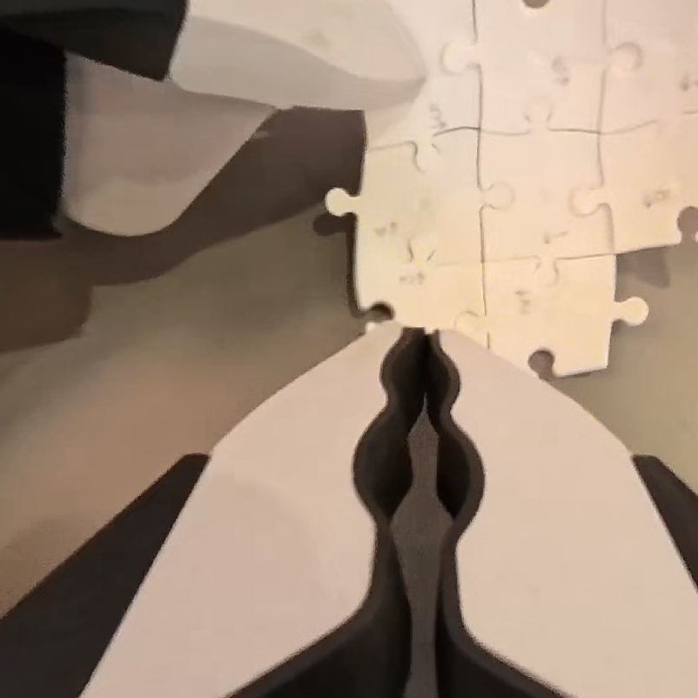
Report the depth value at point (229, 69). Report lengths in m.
I'd say 0.111 metres.

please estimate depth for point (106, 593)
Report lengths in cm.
Estimated at 7.6 centimetres.

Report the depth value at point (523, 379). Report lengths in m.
Around 0.108 metres.

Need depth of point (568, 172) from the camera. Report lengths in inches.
Around 5.7 inches.

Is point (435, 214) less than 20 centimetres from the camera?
yes

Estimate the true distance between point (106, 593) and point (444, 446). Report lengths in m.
approx 0.046 metres

